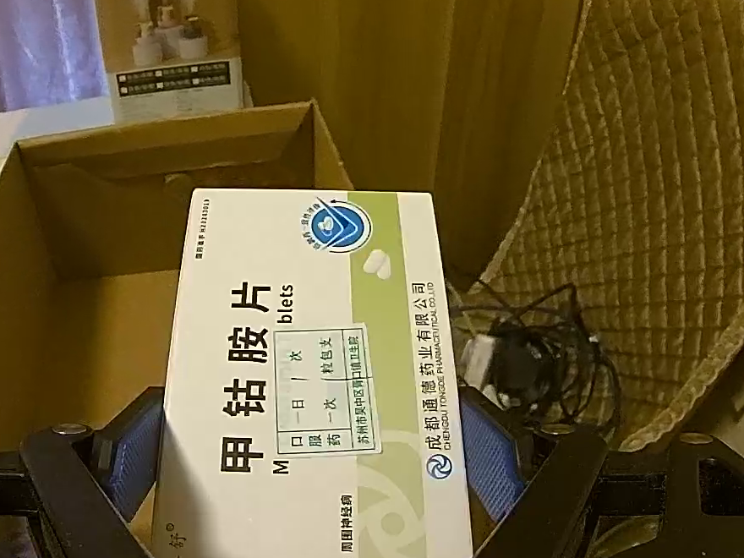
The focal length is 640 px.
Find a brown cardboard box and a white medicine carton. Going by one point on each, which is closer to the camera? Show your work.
Brown cardboard box: pixel (57, 320), depth ≈ 43.9 cm
White medicine carton: pixel (311, 401), depth ≈ 13.2 cm
Comparison: 13.2 < 43.9
Closer to the camera: white medicine carton
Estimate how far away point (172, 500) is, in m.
0.119
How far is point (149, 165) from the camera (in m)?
0.426
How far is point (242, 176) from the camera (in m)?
0.445
